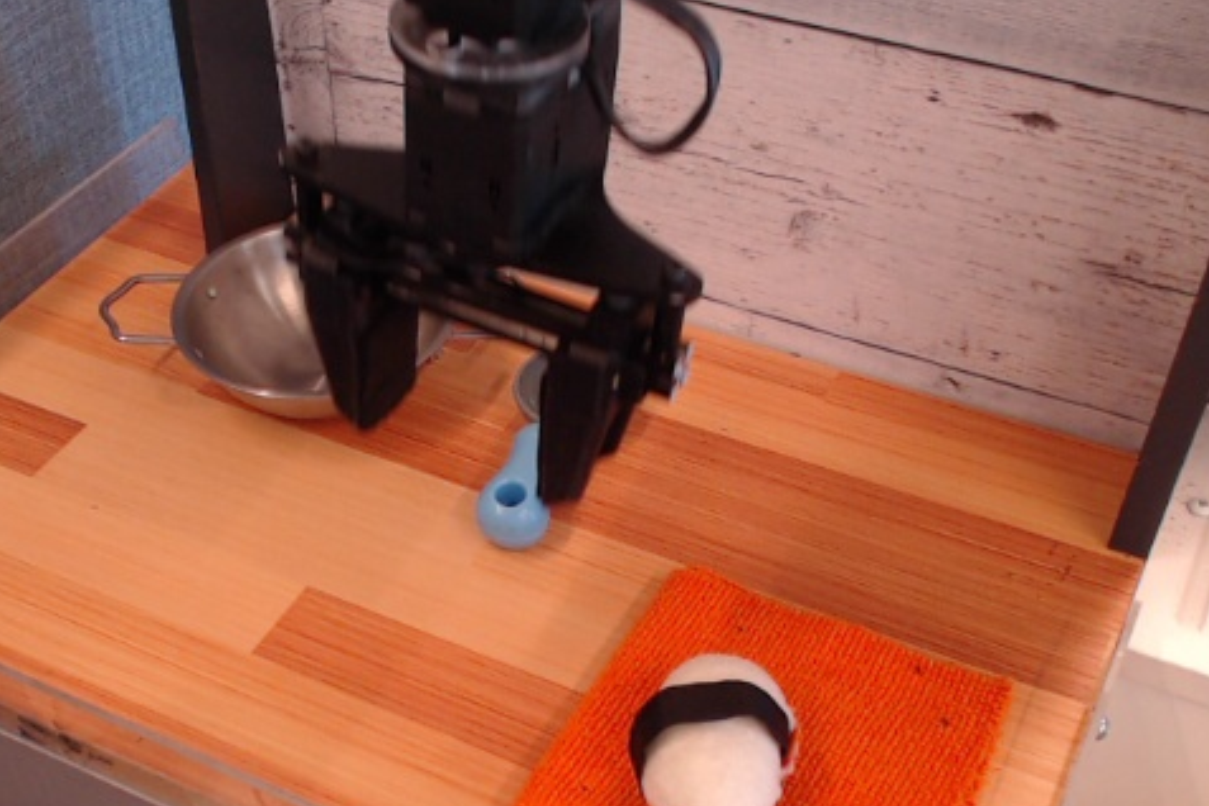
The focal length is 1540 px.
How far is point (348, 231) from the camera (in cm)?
35.1
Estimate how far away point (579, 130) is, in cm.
33.0
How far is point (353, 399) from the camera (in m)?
0.38
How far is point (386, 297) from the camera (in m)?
0.36
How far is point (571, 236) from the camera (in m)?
0.33
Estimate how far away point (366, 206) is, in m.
0.34
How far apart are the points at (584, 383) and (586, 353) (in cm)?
0.7
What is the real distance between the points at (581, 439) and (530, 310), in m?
0.03
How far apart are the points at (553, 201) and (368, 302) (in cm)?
5.4
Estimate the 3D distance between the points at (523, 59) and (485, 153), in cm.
2.3
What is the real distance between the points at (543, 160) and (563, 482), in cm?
7.6
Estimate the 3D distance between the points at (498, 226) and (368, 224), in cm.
4.5
